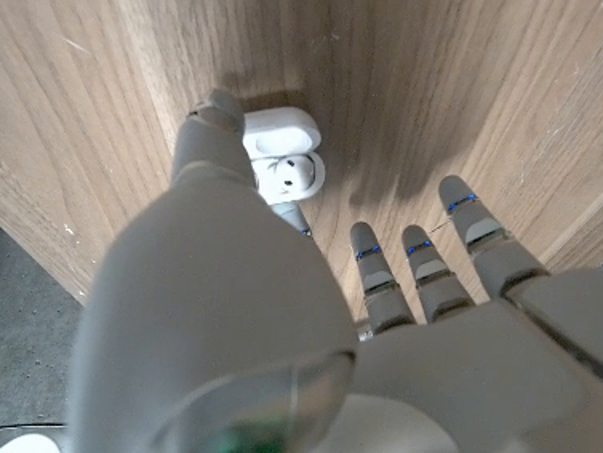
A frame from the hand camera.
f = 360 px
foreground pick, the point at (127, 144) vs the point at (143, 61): point at (143, 61)
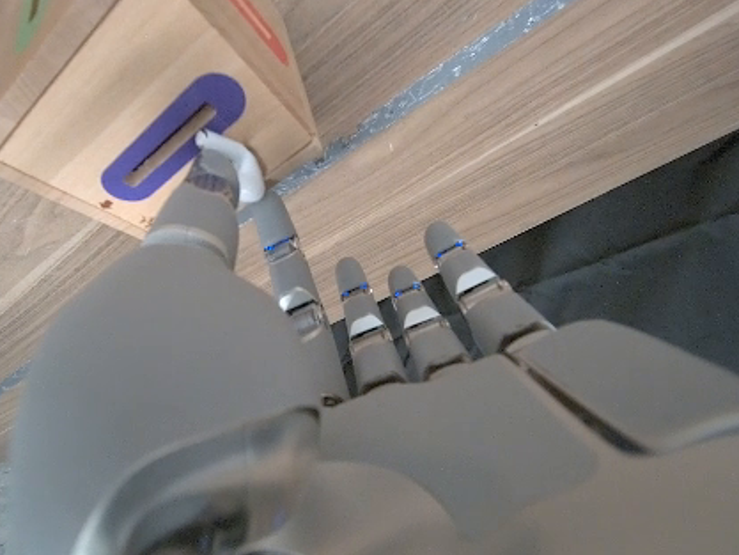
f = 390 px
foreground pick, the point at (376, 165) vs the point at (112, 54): point at (112, 54)
